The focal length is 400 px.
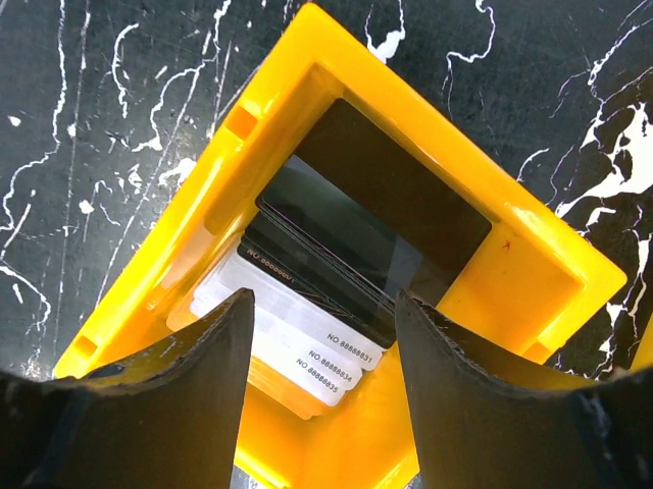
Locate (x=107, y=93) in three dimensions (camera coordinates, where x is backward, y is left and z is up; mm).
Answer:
(-180, 101, 71)

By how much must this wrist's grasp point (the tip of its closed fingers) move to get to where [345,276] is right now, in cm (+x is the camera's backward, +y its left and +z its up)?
(-3.2, -0.8, 0.7)

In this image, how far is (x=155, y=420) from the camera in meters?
0.06

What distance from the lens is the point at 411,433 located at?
14.6cm

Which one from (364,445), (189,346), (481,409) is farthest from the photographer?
(364,445)

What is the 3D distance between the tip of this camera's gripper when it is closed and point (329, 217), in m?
0.04

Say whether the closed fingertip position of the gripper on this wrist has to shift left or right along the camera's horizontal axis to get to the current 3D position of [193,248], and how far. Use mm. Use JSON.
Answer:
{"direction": "left", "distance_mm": 46}

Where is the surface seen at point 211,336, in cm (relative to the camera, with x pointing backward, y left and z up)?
(-9.8, 2.9, -2.2)

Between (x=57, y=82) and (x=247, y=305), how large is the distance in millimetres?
142

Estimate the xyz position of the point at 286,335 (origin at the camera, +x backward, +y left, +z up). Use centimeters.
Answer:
(-18.7, 2.1, -4.1)

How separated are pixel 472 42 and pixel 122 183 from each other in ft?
0.56

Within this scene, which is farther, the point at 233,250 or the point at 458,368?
the point at 233,250

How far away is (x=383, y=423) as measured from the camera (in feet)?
0.54

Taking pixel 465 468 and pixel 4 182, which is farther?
pixel 4 182

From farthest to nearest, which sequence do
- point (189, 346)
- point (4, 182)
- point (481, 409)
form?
point (4, 182) → point (189, 346) → point (481, 409)

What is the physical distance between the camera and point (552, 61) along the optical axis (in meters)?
0.17

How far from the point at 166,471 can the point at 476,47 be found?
0.608 ft

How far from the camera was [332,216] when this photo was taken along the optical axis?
0.18 m

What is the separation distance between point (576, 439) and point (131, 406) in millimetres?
58

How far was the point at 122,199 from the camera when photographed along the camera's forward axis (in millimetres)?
194

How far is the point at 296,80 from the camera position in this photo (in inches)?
4.40

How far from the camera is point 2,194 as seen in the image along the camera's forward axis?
7.67 inches

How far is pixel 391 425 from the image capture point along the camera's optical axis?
0.16m

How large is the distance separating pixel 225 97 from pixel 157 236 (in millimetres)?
86

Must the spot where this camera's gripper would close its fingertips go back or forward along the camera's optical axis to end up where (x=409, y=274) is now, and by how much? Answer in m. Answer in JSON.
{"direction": "forward", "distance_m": 0.031}

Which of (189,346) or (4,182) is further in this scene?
(4,182)
